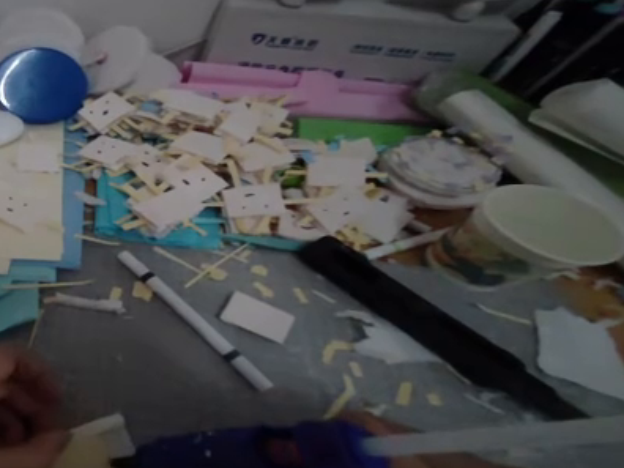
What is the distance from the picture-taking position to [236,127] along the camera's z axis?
1.264 ft

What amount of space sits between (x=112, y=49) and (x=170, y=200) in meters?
0.190

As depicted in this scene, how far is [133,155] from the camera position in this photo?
0.366 meters

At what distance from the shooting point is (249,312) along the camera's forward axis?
1.102 ft

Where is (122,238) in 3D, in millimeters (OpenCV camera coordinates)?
(-119, 7, 334)

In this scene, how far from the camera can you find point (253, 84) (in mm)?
472

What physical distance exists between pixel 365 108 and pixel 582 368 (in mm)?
291

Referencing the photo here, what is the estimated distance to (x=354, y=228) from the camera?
41.8cm

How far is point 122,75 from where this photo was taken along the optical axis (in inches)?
15.42

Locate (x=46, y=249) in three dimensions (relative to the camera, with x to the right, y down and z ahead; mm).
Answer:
(-156, 17, 290)

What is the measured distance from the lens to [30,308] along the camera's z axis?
26.7cm

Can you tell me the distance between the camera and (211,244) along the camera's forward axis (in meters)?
0.362

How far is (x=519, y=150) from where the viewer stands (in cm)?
47.3

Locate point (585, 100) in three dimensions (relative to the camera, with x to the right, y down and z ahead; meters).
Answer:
(0.165, -0.122, 0.451)
